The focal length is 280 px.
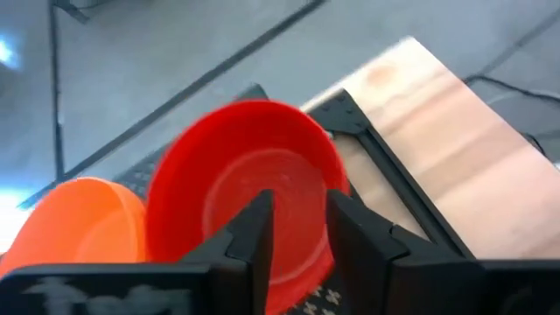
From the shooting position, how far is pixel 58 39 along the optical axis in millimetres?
2541

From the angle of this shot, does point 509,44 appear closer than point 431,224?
No

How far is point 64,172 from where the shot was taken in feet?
6.170

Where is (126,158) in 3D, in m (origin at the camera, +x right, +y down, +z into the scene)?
(-0.910, 0.012, 1.701)

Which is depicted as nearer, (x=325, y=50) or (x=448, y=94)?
(x=448, y=94)

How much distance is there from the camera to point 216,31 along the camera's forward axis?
1809mm

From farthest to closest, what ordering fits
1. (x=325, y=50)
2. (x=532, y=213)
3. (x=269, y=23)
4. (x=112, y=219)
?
(x=269, y=23) → (x=325, y=50) → (x=532, y=213) → (x=112, y=219)

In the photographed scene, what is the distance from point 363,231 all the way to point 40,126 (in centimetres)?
281.0

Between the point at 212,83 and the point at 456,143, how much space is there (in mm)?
1533

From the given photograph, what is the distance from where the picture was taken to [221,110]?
182 millimetres

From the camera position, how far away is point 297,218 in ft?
0.610

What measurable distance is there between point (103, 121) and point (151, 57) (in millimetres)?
542

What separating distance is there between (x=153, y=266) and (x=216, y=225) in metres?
0.174

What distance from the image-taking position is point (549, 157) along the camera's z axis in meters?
0.973

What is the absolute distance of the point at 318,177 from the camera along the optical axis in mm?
187

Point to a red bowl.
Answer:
(254, 189)

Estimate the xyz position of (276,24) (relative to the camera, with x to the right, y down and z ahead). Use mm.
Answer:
(-14, -760, 1640)

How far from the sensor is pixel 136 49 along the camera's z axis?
2049 mm
